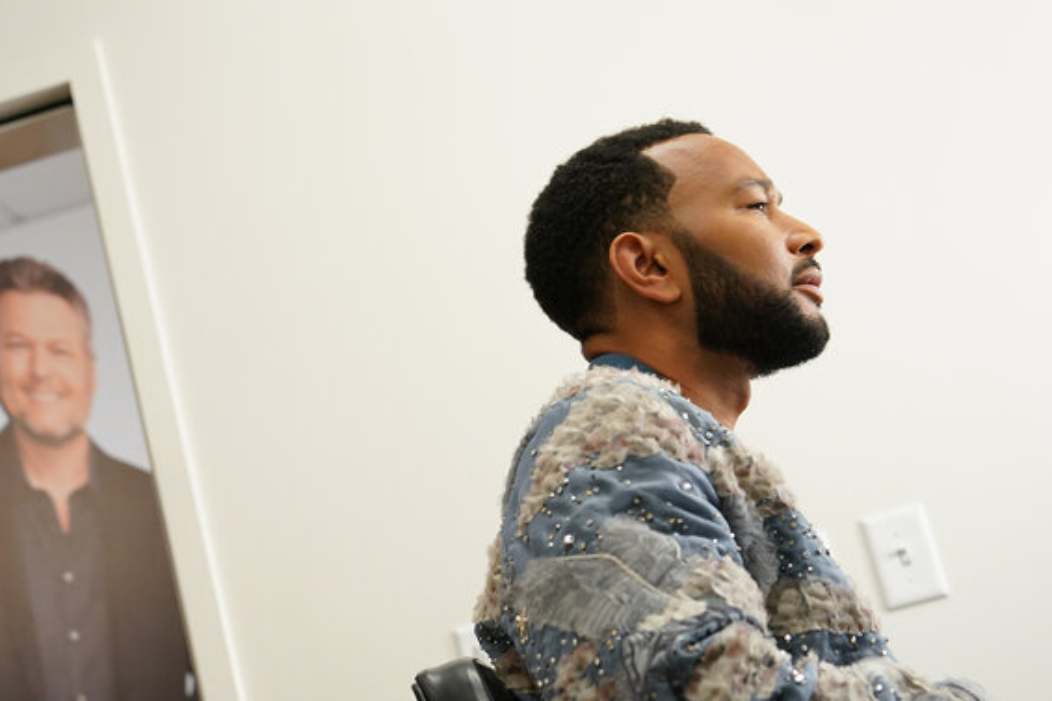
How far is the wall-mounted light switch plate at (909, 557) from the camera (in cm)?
202.9
